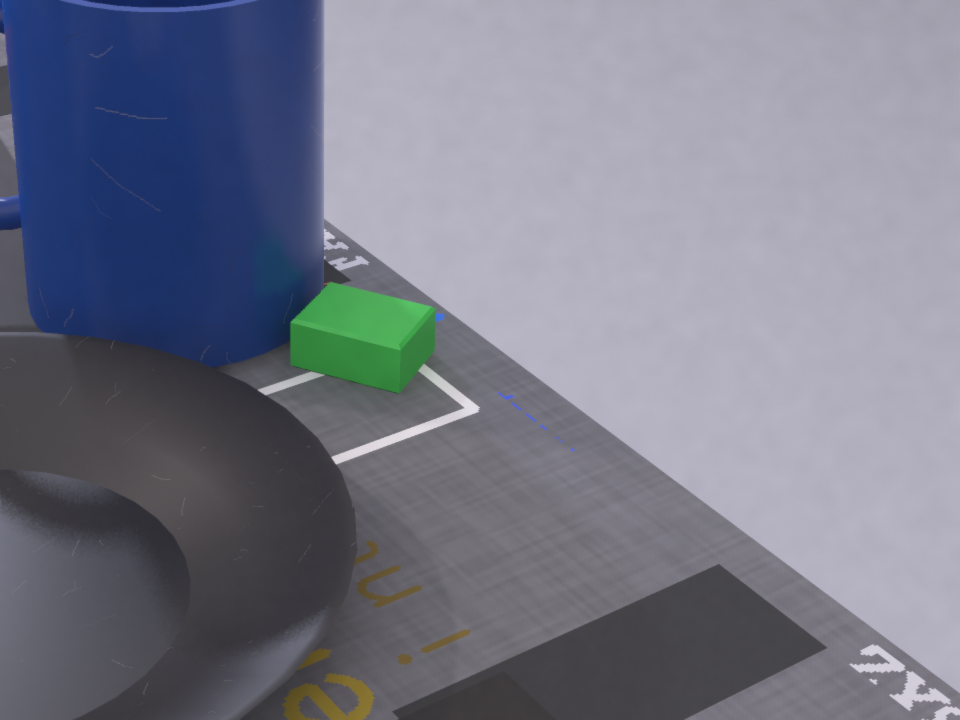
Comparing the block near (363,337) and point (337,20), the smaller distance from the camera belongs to the block near (363,337).
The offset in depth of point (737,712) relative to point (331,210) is -77.5 inches.
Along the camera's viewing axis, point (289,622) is 18.5 inches out.
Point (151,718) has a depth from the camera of 17.6 inches.
